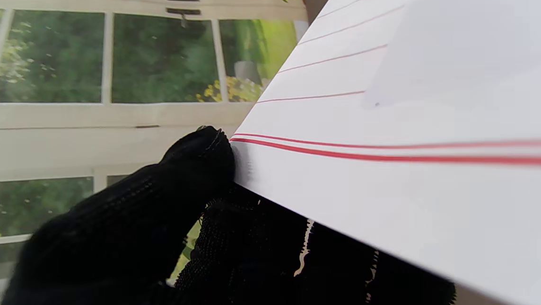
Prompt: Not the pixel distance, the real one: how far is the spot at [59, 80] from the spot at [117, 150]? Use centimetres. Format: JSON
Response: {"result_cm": 15.8}

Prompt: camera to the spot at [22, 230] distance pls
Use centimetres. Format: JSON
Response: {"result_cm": 34.3}

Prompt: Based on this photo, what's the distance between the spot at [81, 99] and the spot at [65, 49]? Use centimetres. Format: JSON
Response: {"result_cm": 10.0}

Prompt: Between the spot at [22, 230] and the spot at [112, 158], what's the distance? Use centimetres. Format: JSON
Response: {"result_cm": 16.0}

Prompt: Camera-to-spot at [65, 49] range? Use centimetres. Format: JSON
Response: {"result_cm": 44.0}

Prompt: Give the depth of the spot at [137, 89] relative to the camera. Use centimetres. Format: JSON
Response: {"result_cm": 46.0}

